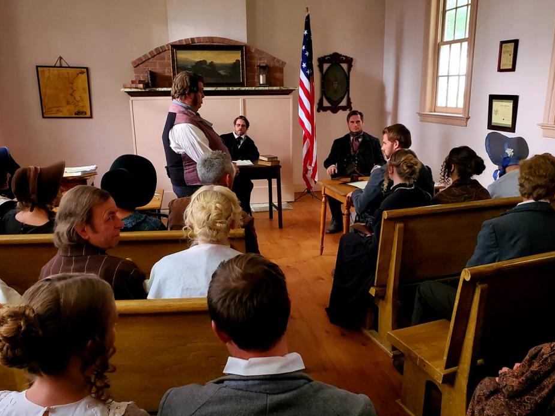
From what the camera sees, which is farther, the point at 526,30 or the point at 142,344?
the point at 526,30

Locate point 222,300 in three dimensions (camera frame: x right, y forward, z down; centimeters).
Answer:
(-11, 90, 19)

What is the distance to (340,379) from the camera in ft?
7.85

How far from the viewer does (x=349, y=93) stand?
6.79m

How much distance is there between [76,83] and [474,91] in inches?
193

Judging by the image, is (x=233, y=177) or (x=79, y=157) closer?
(x=233, y=177)

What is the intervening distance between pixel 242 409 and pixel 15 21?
6291 millimetres

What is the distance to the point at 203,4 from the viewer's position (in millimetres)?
5670

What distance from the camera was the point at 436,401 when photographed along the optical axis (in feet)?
7.31

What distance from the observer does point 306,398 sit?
837 mm

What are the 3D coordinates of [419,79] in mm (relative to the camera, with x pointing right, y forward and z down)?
(1920, 6043, -1736)

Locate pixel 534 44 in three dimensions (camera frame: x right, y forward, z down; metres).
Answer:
(2.41, 4.19, -1.54)

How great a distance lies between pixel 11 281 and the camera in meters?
2.29

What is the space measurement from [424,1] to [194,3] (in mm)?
2939

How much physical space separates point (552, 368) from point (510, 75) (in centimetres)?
415

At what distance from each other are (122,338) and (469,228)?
1955 mm

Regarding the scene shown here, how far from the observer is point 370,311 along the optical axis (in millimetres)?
2854

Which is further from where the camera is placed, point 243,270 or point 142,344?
point 142,344

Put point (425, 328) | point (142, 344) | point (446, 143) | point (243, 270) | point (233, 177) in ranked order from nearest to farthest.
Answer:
1. point (243, 270)
2. point (142, 344)
3. point (425, 328)
4. point (233, 177)
5. point (446, 143)

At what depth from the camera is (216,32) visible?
18.9 feet

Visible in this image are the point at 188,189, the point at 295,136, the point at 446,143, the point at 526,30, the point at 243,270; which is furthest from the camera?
the point at 295,136

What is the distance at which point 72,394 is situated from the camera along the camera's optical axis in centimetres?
89

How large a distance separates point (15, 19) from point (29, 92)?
0.87m
